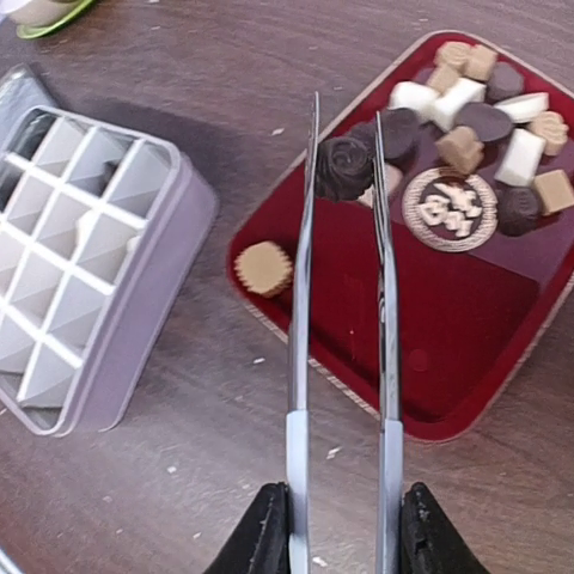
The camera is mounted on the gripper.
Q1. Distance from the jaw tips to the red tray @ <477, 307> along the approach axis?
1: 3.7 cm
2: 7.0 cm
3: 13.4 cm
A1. 3

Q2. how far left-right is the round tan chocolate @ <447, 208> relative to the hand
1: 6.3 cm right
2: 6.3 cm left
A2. 1

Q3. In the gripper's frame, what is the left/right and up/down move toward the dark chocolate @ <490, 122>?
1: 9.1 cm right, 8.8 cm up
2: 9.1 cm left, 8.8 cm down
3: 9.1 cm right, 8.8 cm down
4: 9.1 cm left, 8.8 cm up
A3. 1

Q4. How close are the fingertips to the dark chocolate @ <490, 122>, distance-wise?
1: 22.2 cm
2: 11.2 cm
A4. 1

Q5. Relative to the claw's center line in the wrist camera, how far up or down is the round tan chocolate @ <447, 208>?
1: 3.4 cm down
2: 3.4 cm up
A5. 2

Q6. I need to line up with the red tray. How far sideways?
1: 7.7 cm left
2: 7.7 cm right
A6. 2

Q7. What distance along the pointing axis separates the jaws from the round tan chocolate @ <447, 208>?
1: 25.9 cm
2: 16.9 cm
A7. 2

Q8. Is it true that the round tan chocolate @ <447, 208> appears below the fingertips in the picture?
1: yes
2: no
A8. 2

